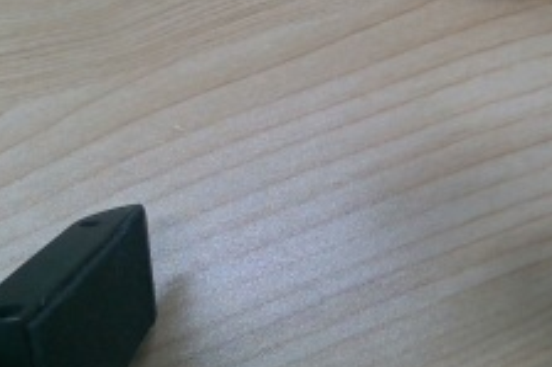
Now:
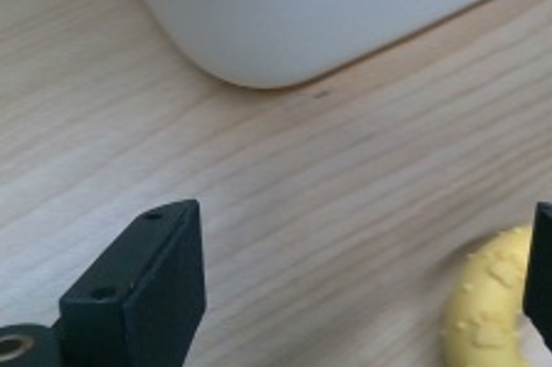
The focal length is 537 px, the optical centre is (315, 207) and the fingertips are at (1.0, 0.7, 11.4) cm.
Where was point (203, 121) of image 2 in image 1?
[458, 10]
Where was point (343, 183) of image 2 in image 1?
out of view
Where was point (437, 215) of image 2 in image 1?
out of view
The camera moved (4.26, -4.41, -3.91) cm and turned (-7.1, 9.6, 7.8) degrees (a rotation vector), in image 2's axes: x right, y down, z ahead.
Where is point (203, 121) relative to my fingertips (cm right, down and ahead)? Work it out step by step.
In image 1: (458, 10)
Lens distortion: small
Corrected for the turn = (458, 10) rotated by (7.1, -9.6, -7.8) degrees = (337, -75)
Parallax in y = -75 − 121 = -196 px
Pixels from centre = -75 − 207 = -282 px
Depth = (focal length × move down − pixels from centre × move ahead) / parallax = (537 × (-4.41) − (-282) × (-3.91)) / (-196) = (-2368.17 − 1102.62) / (-196) = -3470.79 / (-196) = 17.7 cm
Right of the camera = (x − centre x) × depth / focal length = (203 − 315) × 17.7 / 537 = -3.7 cm
Down from the camera = (y − centre y) × depth / focal length = (121 − 207) × 17.7 / 537 = -2.8 cm
From the fingertips = (right, down, depth) − fingertips = (-3.7, -2.8, 17.7) − (1.0, 0.7, 11.4) = (-4.7, -3.5, 6.3) cm
Between the fingers? no
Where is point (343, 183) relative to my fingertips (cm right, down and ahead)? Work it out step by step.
In image 1: out of view, so can't triangulate
Estimated depth ≈ 17.3 cm
Right of the camera = (x − centre x) × depth / focal length = (343 − 315) × 17.3 / 537 = 0.9 cm
Down from the camera = (y − centre y) × depth / focal length = (183 − 207) × 17.3 / 537 = -0.8 cm
From the fingertips = (right, down, depth) − fingertips = (0.9, -0.8, 17.3) − (1.0, 0.7, 11.4) = (-0.1, -1.5, 5.9) cm
Between the fingers? no
